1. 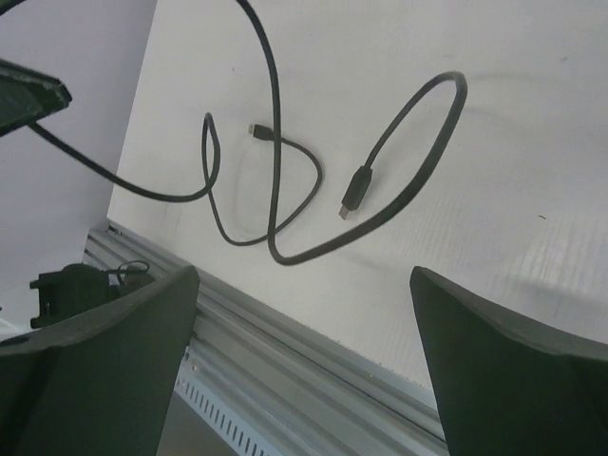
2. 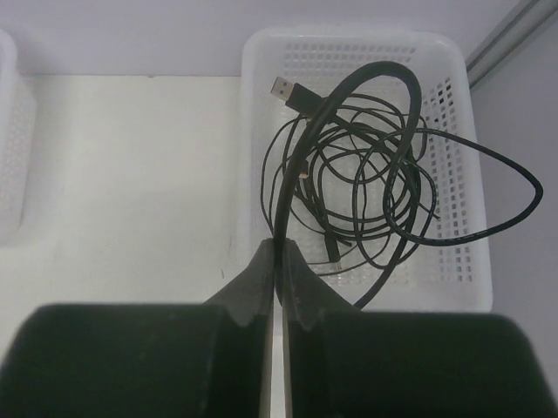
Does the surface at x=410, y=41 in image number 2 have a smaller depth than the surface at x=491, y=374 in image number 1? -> Nope
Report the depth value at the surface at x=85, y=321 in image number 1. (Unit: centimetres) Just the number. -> 8.8
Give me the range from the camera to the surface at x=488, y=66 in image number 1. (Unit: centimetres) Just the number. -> 28.6
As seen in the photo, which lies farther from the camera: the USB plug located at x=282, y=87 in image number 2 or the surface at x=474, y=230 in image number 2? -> surface at x=474, y=230 in image number 2
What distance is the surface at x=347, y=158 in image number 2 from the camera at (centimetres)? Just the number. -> 47.7
